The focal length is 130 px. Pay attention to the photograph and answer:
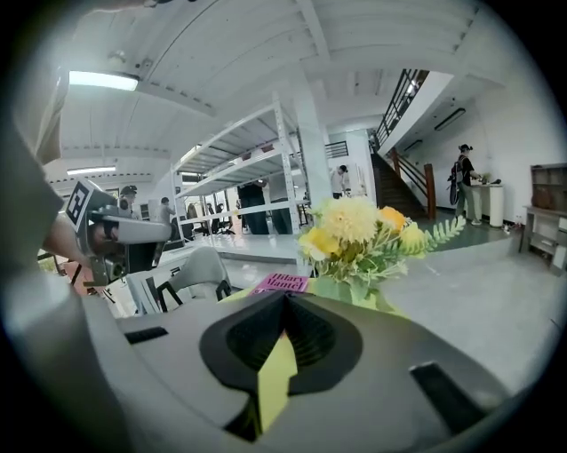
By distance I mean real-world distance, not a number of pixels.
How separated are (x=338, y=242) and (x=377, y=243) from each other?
0.044 m

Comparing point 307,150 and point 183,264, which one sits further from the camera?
point 307,150

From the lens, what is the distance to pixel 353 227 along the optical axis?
13.5 centimetres

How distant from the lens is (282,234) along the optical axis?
201.9 centimetres

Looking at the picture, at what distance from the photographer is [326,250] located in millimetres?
147

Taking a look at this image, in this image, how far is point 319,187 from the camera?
1335mm

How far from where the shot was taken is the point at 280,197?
6.171 ft

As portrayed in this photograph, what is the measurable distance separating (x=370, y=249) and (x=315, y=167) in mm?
1360

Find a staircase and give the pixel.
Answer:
(391, 186)

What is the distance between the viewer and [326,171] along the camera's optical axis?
1277 mm

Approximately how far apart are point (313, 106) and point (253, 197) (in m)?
1.523

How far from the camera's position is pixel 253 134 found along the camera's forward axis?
1332 millimetres

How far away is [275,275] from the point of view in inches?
20.60

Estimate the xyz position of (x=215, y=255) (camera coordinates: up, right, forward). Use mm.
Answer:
(-215, -502, 921)

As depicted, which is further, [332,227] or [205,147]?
[205,147]

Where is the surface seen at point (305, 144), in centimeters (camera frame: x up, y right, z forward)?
(88.2, 23.3, 128.9)

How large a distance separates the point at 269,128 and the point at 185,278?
164.1 cm

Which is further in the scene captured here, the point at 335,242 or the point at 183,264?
the point at 183,264
